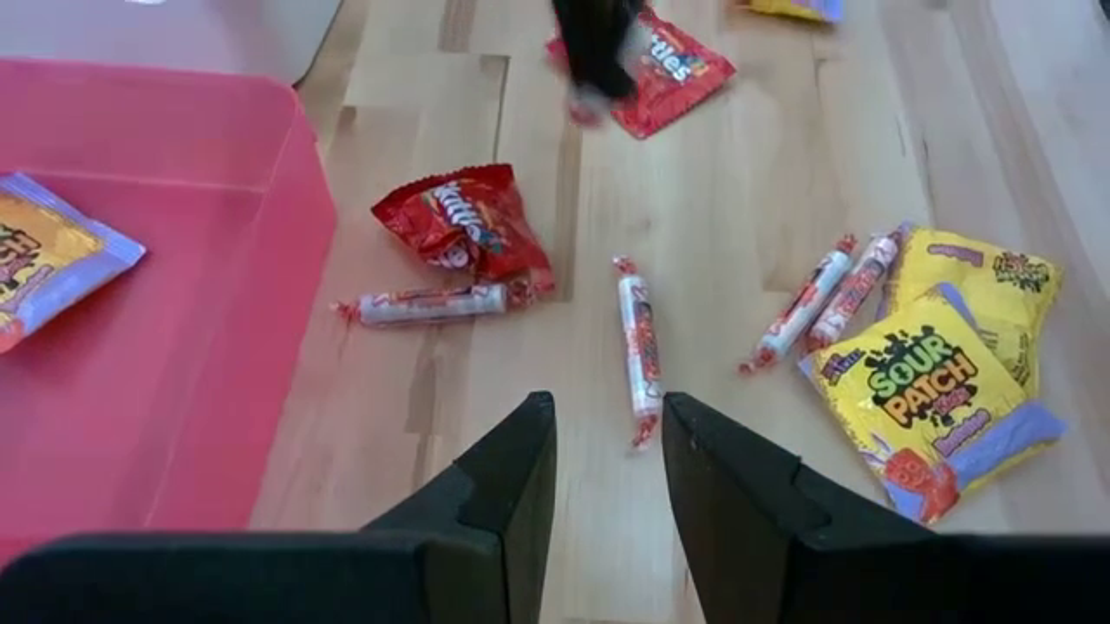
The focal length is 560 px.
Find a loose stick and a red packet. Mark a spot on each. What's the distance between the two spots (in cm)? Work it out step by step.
Loose stick: at (639, 338), depth ≈ 24.0 cm
Red packet: at (465, 219), depth ≈ 24.9 cm
Difference in the image plane ≈ 9.2 cm
Depth difference = 24.9 - 24.0 = 0.9 cm
Total distance = √(difference in the image plane² + depth difference²) = √(9.2² + 0.9²) = 9.2 cm
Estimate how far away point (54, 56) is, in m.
0.292
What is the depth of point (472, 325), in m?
0.253
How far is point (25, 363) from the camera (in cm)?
24.2
